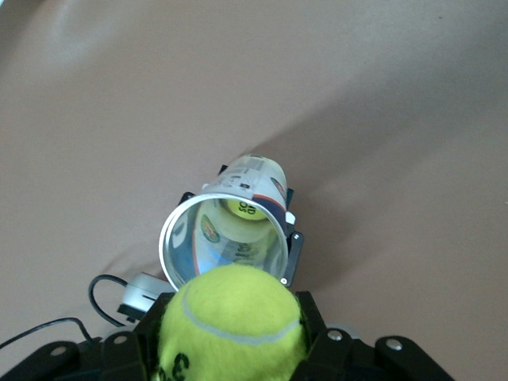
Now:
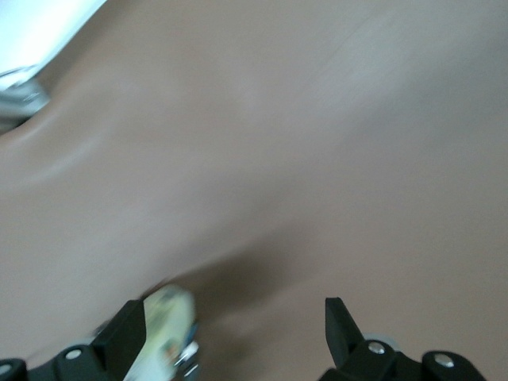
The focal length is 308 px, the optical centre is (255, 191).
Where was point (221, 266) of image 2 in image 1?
[311, 121]
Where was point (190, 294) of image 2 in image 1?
[277, 163]
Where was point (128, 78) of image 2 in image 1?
out of view
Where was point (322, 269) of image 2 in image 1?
[442, 104]
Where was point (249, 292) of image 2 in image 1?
[349, 150]
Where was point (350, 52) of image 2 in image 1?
out of view
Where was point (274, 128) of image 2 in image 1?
out of view
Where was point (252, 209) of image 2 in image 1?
[346, 38]
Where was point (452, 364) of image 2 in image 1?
on the gripper
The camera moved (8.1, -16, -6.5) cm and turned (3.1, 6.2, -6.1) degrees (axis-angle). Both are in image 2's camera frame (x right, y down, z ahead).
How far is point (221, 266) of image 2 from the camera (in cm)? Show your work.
Match in image 1: (311, 121)
Lens distortion: small
With the camera's turn undone = (311, 121) rotated by (-3.1, -6.2, 6.1) degrees = (283, 144)
Disparity in y = 144 - 266 = -122 px
Pixels from centre = 144 - 191 = -47 px
Depth = (focal length * move down - pixels from centre * move ahead) / disparity = (308 * (-16) - (-47) * (-6.5)) / (-122) = (-4928 - 305.5) / (-122) = -5233.5 / (-122) = 42.9 cm
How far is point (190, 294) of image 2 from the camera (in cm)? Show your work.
Match in image 1: (277, 163)
Lens distortion: small
With the camera's turn undone = (277, 163) rotated by (-3.1, -6.2, 6.1) degrees = (246, 180)
Disparity in y = 180 - 294 = -114 px
Pixels from centre = 180 - 191 = -11 px
Depth = (focal length * move down - pixels from centre * move ahead) / disparity = (308 * (-16) - (-11) * (-6.5)) / (-114) = (-4928 - 71.5) / (-114) = -4999.5 / (-114) = 43.9 cm
